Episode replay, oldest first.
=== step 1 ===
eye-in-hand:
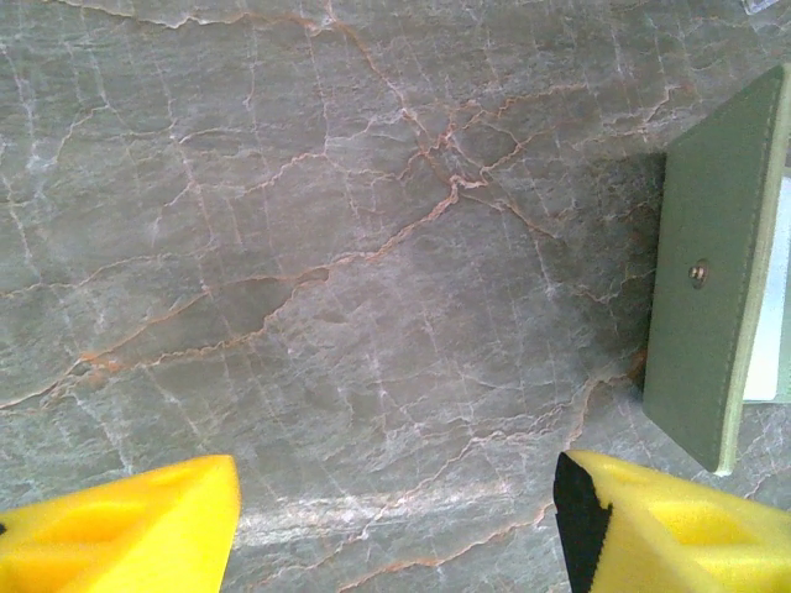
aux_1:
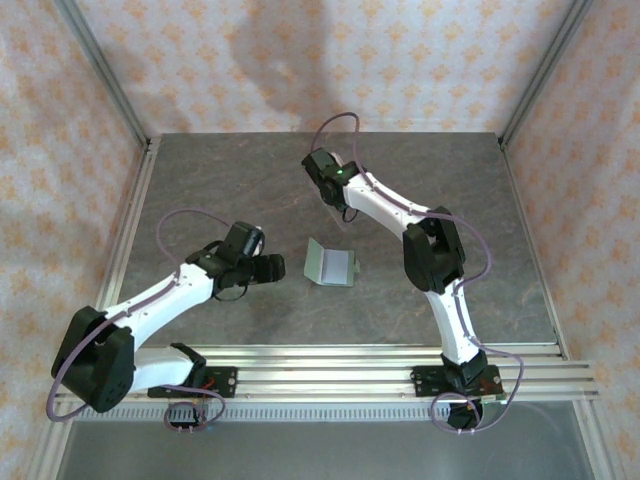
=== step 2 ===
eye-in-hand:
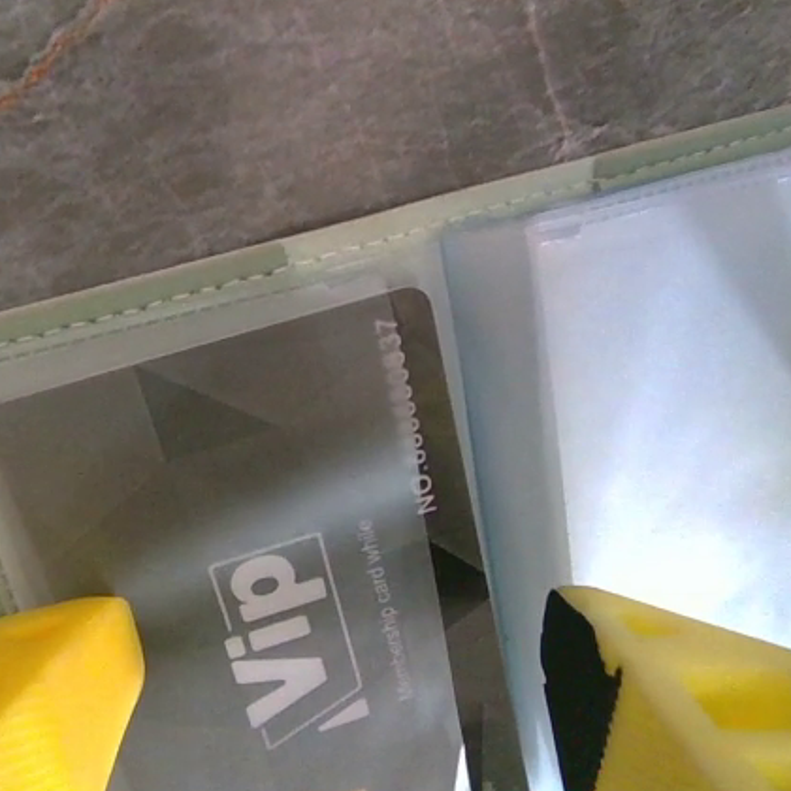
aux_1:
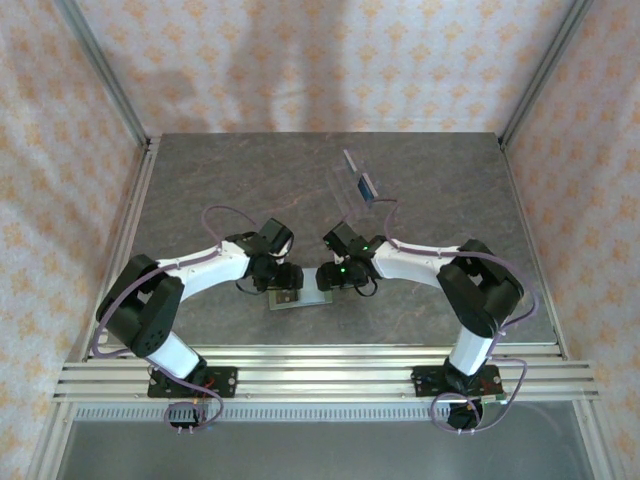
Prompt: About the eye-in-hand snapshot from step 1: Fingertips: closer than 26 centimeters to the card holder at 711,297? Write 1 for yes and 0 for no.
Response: 1

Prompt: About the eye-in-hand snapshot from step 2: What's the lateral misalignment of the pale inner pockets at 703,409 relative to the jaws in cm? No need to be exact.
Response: right by 5 centimeters

